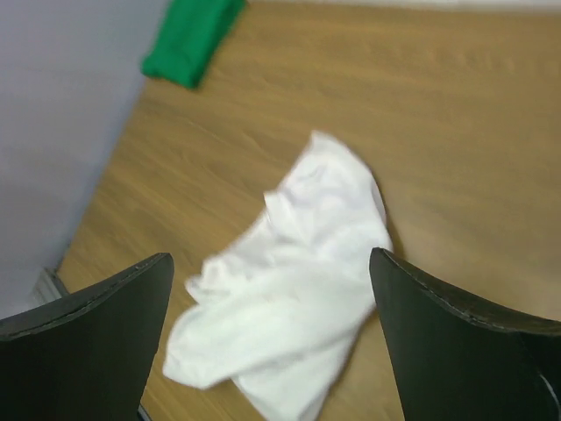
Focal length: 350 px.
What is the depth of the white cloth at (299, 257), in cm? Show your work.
True span ~ 34.3 cm
Edges: (235, 382), (353, 154)
Span in the image = sqrt((353 - 235)**2 + (382 - 154)**2) = 257 px
Depth = focal length * true span / span in the image = 350 * 34.3 / 257 = 46.7 cm
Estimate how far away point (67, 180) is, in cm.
78.3
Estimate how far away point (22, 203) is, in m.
0.740
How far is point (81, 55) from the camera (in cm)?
70.2
